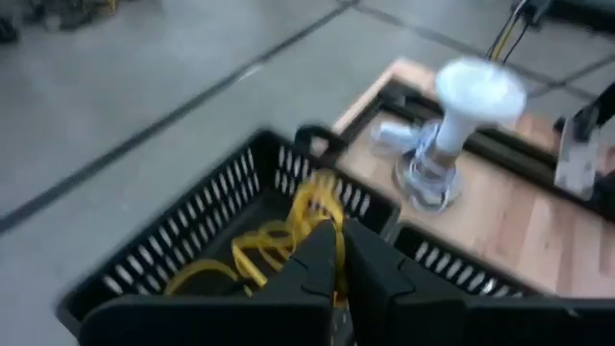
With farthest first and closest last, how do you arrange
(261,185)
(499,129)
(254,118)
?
(254,118), (499,129), (261,185)

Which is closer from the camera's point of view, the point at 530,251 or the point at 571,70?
the point at 530,251

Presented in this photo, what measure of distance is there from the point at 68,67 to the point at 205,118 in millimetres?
996

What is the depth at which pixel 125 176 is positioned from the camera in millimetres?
1438

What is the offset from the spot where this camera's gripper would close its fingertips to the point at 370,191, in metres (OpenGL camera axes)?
(0.029, 0.009, -0.095)

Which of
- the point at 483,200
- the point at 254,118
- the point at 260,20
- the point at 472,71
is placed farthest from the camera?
the point at 260,20

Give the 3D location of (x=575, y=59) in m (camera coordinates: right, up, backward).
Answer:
(1.987, 0.879, -2.311)

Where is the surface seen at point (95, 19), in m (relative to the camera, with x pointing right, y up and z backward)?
(-1.570, 1.147, -2.256)

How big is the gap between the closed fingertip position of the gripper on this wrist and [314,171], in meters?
0.112

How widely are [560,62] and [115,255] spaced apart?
299.5cm

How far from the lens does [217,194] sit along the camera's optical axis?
211 millimetres

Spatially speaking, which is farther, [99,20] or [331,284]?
[99,20]

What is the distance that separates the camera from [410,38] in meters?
2.378

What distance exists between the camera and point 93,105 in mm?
1715

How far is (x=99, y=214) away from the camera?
1310mm

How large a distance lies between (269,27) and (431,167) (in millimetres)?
2281

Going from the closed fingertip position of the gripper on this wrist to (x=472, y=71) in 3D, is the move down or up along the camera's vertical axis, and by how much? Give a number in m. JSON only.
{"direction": "up", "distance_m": 0.130}

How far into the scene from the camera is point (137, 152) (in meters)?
1.533

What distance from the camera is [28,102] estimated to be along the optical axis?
1.686 meters

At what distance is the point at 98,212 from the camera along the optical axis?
51.85 inches

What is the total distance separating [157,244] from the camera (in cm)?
18.2

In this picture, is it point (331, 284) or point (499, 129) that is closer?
point (331, 284)

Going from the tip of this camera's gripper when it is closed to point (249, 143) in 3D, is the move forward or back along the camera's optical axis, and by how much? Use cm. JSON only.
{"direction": "forward", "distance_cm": 10.6}

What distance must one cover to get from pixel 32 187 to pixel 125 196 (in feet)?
1.359

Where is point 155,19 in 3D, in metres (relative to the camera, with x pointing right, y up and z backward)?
(-1.158, 1.171, -2.308)

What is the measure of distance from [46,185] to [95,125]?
39.2 cm

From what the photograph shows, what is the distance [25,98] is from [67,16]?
2.917 feet
